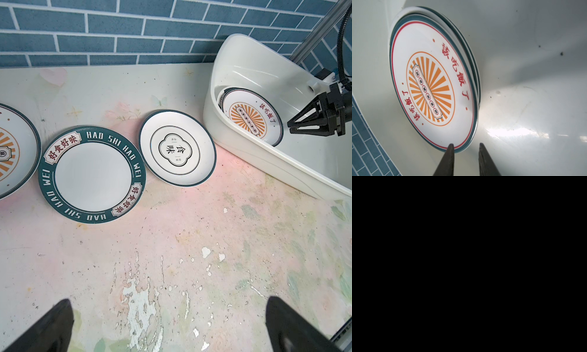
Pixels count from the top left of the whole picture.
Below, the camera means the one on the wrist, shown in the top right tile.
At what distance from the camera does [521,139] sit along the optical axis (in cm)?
12.5

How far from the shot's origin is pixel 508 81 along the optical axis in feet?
0.37

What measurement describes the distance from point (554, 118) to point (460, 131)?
0.10m

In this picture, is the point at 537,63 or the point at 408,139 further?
the point at 408,139

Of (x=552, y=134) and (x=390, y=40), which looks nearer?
(x=552, y=134)

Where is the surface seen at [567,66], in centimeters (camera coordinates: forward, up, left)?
(8.6, 1.6, -7.9)

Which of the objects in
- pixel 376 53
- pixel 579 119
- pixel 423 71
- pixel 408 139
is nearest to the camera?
pixel 579 119

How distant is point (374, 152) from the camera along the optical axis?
0.60m

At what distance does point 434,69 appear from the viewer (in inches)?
4.84

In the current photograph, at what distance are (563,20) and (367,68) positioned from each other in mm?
262

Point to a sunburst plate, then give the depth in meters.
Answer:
(431, 85), 0.137 meters

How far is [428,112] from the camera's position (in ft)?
0.52

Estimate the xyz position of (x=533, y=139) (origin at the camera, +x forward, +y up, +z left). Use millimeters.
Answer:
(117, -56, -73)

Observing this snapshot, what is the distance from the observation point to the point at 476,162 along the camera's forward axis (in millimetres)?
183

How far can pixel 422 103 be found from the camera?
0.531 feet

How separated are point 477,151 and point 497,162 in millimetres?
37

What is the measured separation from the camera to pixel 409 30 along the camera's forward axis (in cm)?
12.0

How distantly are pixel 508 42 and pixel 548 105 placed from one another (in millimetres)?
69
